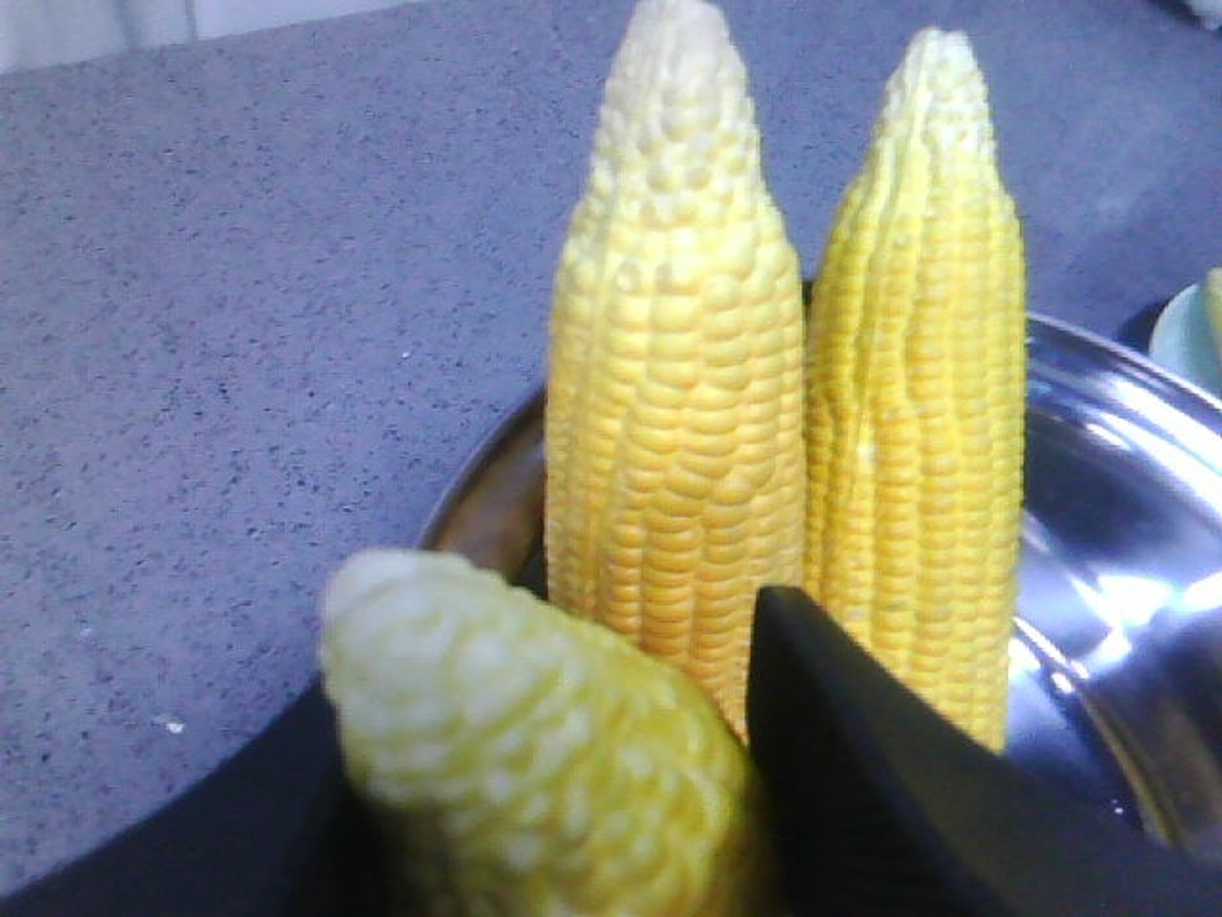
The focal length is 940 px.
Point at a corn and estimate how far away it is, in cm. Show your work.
Location: (676, 459)
Opposite edges: (551, 364), (801, 369)
Apparent span = √((801 - 551)² + (369 - 364)²) = 250 px
Physical span ≈ 4.1 cm
Depth = focal length × physical span / apparent span = 940 × 4.1 / 250 = 15.4 cm
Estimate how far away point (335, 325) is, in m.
0.360
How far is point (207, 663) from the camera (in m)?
0.282
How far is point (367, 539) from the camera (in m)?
0.314
